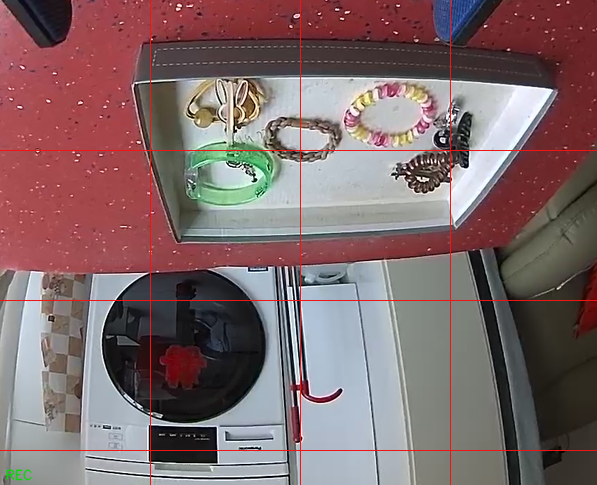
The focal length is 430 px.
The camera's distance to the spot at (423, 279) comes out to 112.3 cm.
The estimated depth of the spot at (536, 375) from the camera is 132.0 cm.
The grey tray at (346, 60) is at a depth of 23.9 cm.
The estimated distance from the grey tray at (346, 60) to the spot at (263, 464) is 116.4 cm.
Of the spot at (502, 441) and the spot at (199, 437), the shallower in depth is the spot at (502, 441).
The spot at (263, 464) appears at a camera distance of 112.3 cm.
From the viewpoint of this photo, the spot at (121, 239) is 46.7 cm away.
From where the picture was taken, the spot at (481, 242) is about 58.8 cm away.
